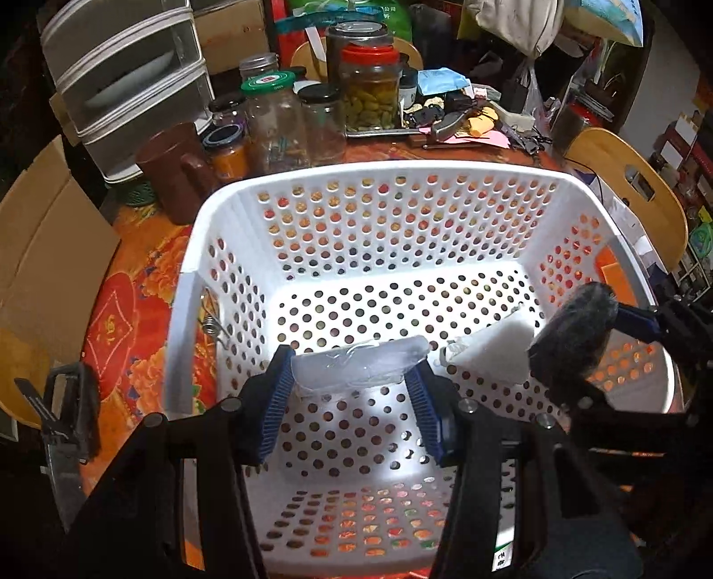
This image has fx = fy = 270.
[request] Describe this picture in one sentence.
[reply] A black gripper holds a piece of clear plastic over a white perforated basket on a cluttered table with a red and orange patterned cover.
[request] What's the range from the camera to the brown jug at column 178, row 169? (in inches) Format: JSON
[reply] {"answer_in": 9.8}
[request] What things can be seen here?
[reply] A white basket, glass jars, a brown mug or jug, plastic drawers, cardboard, a wooden chair and a black gripper are in view.
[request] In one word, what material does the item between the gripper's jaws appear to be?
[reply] Plastic
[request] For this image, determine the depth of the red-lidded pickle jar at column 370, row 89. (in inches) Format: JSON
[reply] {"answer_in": 13.0}
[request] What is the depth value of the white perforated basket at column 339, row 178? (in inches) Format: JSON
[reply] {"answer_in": 6.6}
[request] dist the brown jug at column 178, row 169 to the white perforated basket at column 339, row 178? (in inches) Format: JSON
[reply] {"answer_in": 8.3}
